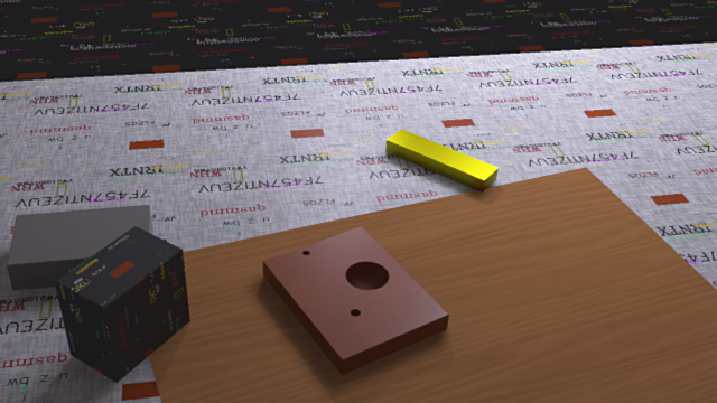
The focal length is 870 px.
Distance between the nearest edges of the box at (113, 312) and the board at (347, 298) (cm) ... 7.7 cm
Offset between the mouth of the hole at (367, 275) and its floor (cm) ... 1.5 cm
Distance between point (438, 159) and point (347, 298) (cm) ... 23.3 cm
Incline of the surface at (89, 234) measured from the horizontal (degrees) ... 0°
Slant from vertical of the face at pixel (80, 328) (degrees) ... 0°
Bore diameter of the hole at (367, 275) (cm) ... 3.7 cm
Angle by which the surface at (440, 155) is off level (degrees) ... 1°
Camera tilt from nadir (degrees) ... 54°
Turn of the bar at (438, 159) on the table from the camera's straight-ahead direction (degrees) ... 55°
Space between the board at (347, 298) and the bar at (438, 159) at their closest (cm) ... 13.8 cm
